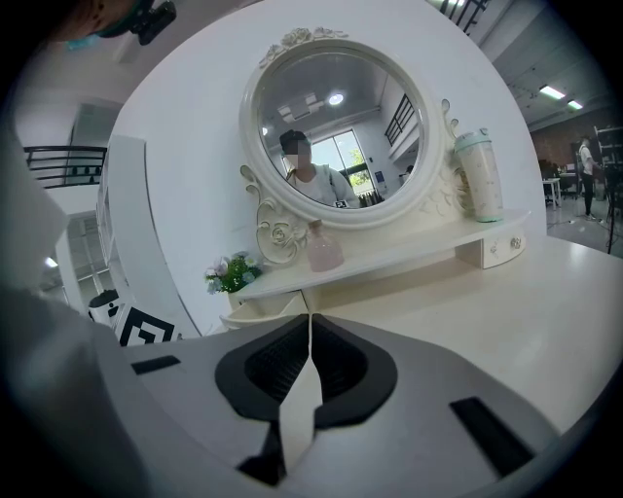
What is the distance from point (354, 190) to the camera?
0.349 metres

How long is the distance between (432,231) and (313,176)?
1.086 ft

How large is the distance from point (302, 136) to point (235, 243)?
0.403m

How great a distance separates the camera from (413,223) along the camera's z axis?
1.034ft

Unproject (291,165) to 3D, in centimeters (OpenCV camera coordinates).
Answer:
(-5.8, -21.1, 36.4)

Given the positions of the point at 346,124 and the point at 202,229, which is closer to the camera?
the point at 346,124

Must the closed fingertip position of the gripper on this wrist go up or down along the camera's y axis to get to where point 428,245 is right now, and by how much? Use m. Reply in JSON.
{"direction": "up", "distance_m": 0.051}

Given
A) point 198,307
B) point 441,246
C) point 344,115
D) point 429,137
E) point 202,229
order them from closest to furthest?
point 441,246, point 429,137, point 344,115, point 202,229, point 198,307

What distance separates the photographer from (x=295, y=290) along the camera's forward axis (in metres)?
0.290

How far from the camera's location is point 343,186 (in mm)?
353

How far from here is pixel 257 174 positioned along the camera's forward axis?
0.360m

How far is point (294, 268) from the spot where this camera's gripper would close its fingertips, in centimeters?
28.2

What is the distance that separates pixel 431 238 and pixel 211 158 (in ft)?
2.329

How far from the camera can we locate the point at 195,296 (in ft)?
2.016

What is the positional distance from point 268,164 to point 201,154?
34.8cm

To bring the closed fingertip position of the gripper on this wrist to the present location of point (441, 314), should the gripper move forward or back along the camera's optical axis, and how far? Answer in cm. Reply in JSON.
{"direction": "forward", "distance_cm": 7.1}

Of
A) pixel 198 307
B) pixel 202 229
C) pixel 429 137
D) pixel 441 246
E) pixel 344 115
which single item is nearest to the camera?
pixel 441 246

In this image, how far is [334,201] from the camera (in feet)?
1.170

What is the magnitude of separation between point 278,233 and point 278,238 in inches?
0.50

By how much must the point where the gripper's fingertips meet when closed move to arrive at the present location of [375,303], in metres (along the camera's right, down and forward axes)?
(0.133, 0.067, 0.167)

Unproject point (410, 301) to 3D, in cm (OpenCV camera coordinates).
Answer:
(18.4, 10.7, 24.0)

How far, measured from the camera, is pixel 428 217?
30.4cm

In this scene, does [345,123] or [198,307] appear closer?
[345,123]

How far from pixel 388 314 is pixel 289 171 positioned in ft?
1.312

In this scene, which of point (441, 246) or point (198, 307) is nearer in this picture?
point (441, 246)

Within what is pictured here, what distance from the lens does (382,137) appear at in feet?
1.021

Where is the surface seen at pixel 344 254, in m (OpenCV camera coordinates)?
(0.077, 0.024, 0.358)
